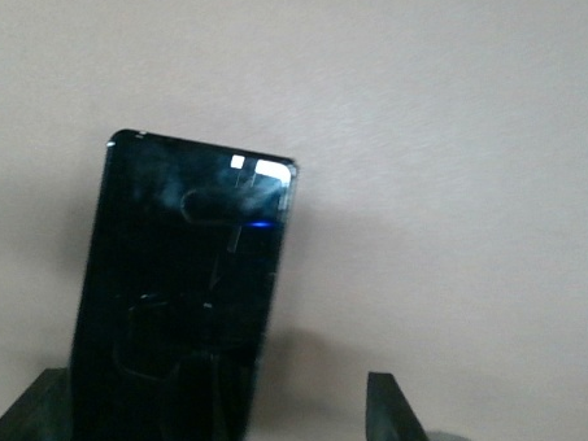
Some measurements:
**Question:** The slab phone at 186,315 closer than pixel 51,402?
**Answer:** no

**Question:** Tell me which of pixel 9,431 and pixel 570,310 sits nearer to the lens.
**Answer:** pixel 9,431

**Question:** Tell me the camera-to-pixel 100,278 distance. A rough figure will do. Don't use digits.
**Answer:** eighteen centimetres

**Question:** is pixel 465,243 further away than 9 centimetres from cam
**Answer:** yes

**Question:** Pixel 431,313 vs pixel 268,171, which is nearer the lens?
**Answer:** pixel 268,171

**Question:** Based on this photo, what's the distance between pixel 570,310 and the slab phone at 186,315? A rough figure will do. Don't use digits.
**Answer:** fifteen centimetres

